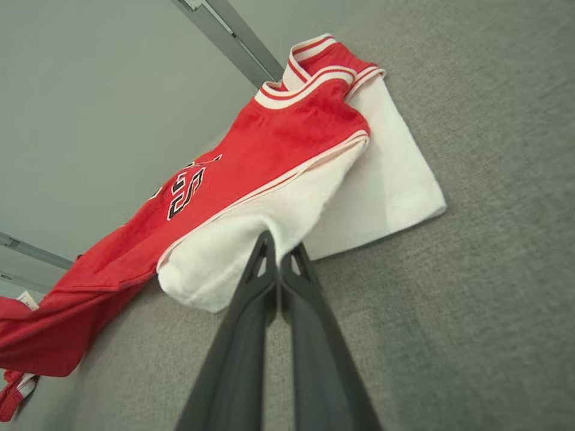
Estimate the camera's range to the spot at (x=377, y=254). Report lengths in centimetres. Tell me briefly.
The spot at (x=377, y=254) lies at roughly 14.4 centimetres from the camera.
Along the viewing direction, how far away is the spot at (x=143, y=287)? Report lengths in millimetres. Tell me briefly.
The depth of the spot at (x=143, y=287) is 274 millimetres.
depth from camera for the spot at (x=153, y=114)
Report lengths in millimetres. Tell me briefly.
The depth of the spot at (x=153, y=114) is 633 millimetres.
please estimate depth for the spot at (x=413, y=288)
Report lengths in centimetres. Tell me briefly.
From where the picture was taken, the spot at (x=413, y=288) is about 12.8 centimetres away.
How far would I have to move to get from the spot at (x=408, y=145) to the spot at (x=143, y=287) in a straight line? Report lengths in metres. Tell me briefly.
The estimated distance from the spot at (x=143, y=287) to the spot at (x=408, y=145) is 0.254 metres.
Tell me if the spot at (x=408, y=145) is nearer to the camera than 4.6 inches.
no
